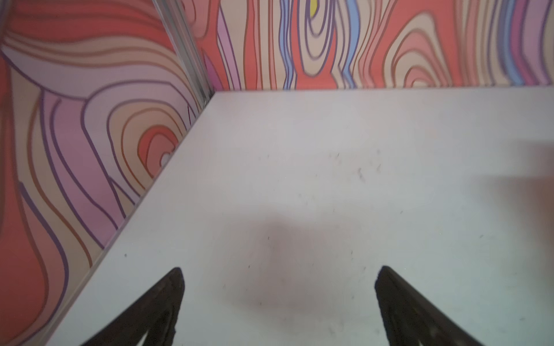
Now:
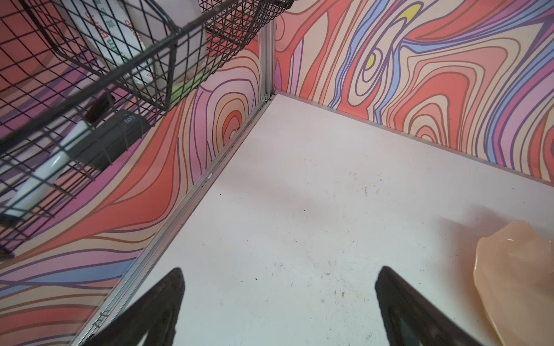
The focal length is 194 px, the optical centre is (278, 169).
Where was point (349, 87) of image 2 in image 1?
[299, 53]
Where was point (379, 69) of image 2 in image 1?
[329, 11]
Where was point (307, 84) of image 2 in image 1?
[249, 69]
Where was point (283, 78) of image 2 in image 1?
[219, 73]
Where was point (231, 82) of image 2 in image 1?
[127, 86]
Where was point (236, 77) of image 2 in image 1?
[135, 77]
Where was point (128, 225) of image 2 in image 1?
out of view
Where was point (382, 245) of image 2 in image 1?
[417, 259]
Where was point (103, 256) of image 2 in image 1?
out of view
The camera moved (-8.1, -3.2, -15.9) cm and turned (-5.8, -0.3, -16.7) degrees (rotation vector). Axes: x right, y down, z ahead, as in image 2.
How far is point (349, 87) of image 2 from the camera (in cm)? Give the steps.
Same point in image 1: (299, 53)
Lens distortion: small, but non-square pixels can throw off triangulation
Estimated depth ≈ 54.4 cm
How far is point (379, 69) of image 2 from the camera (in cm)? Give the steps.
Same point in image 1: (329, 11)
Lens distortion: small, but non-square pixels can throw off triangulation
Estimated depth ≈ 48.5 cm
